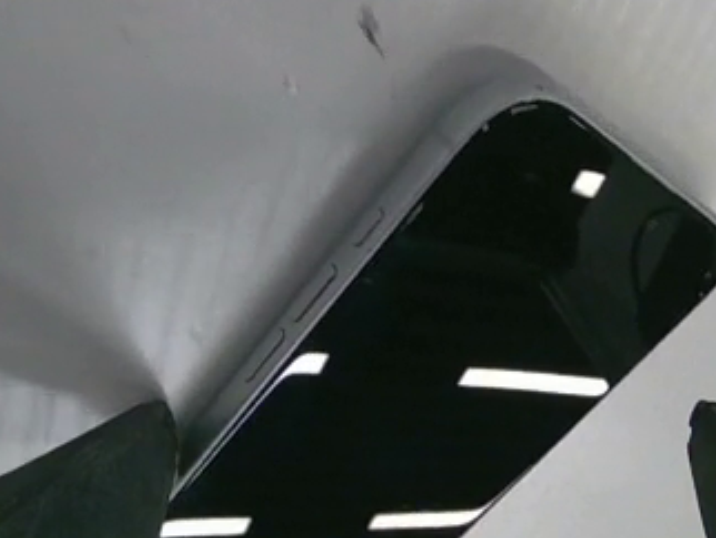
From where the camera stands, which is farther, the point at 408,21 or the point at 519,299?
the point at 519,299

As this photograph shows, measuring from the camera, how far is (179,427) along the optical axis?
0.512 feet

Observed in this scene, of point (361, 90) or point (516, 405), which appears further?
point (516, 405)

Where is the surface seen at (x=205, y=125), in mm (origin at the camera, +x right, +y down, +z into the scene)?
(-21, -20, 124)

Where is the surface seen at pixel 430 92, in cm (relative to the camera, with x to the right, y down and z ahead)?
(1.1, -2.6, 13.2)

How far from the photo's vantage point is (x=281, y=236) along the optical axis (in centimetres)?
14.0

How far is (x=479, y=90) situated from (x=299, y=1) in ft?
0.105

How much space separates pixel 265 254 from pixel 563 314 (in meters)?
0.054

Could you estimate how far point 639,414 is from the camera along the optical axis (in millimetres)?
205

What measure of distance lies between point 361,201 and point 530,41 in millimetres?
36

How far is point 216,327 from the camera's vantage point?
14.6cm

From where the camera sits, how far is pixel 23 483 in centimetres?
10.6

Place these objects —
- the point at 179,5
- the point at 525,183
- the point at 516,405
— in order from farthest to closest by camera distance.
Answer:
the point at 516,405, the point at 525,183, the point at 179,5

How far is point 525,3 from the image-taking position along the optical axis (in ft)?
0.421

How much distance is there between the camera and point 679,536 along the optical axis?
0.252 meters

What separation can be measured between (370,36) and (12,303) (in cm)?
6.4

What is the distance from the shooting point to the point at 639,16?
0.136 metres

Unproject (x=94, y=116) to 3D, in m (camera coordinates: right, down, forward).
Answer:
(-0.034, -0.020, 0.119)

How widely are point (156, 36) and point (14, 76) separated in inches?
0.70

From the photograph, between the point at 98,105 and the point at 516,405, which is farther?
the point at 516,405

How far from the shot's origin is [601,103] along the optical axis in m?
0.144

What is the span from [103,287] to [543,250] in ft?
0.229

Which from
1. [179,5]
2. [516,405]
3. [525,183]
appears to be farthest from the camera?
[516,405]
